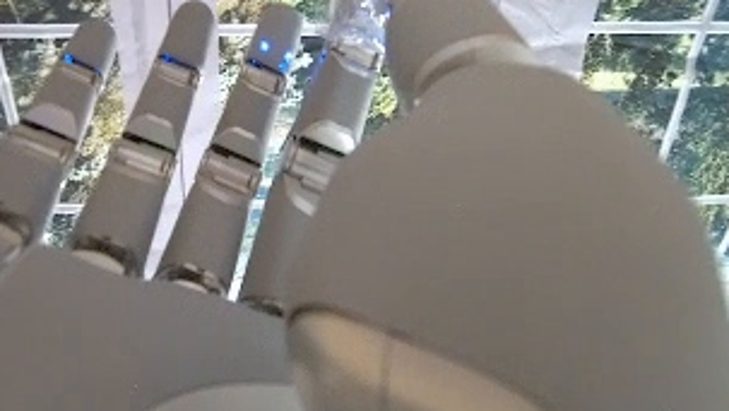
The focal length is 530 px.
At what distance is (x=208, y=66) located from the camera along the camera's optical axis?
0.508m

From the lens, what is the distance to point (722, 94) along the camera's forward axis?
66.7 centimetres

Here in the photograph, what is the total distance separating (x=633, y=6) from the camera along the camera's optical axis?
587 mm

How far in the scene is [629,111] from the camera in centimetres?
64.8

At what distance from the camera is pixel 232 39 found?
502 millimetres

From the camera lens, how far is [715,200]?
74.7 centimetres

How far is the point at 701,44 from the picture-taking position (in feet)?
2.060

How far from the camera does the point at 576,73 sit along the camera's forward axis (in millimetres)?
609

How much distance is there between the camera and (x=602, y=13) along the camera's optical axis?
583 millimetres

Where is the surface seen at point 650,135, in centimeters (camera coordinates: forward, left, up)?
(67.1, -31.3, 7.7)
